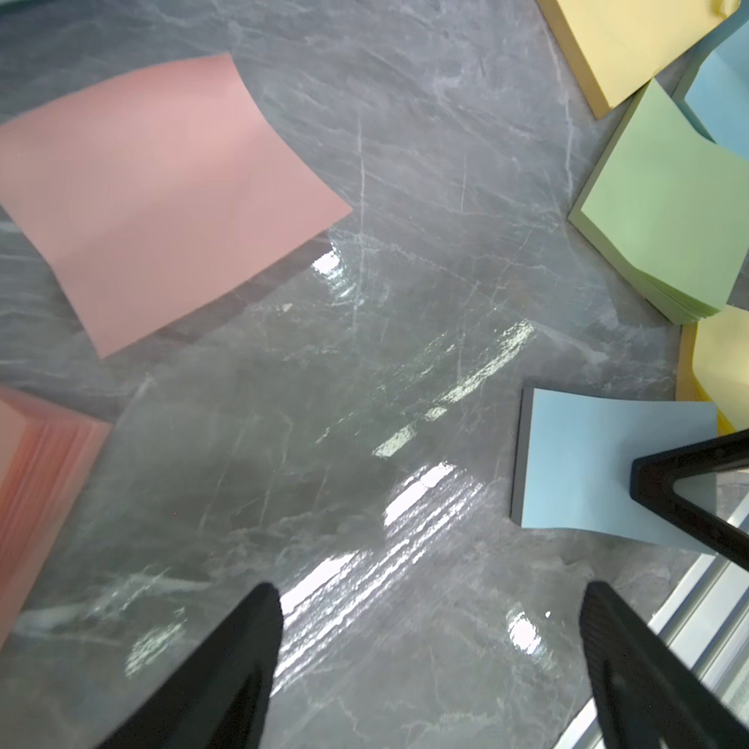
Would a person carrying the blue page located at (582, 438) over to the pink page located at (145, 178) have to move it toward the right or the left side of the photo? Left.
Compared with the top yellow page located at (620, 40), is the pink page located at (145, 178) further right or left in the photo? Left.
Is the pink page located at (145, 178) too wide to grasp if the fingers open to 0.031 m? Yes.
